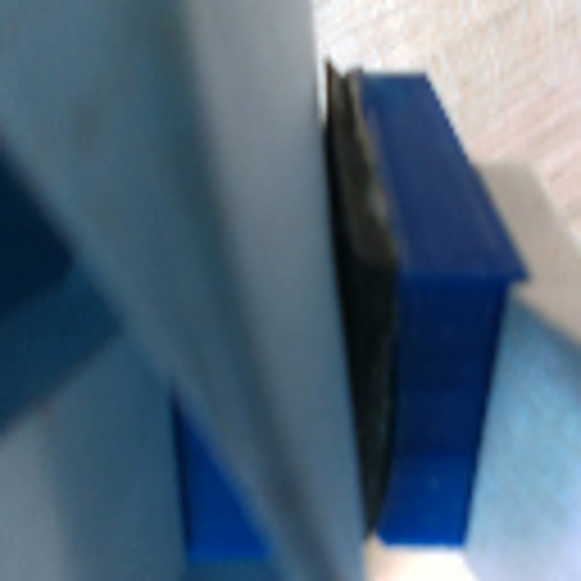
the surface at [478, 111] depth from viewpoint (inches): 6.7
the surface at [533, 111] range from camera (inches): 6.6
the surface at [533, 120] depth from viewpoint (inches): 6.6
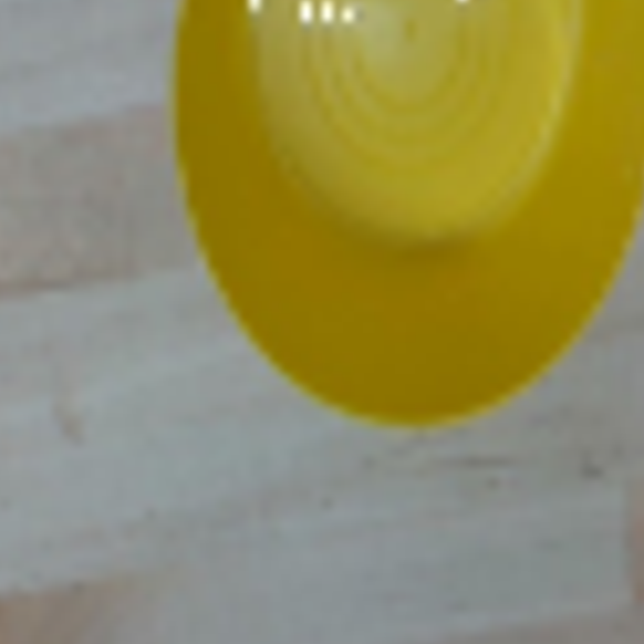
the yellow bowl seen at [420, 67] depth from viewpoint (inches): 12.8
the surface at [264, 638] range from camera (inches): 15.2
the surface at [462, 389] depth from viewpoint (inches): 12.3
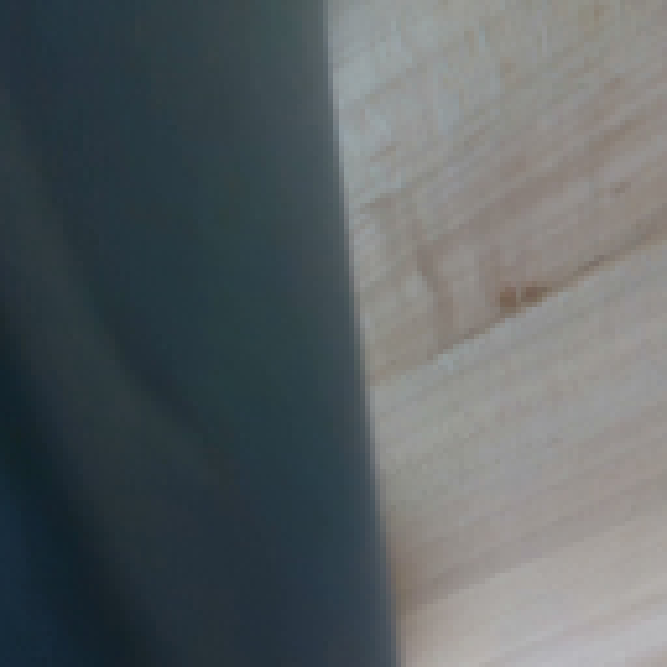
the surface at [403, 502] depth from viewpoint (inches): 6.7
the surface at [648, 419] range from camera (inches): 6.3
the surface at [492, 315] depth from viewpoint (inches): 5.8
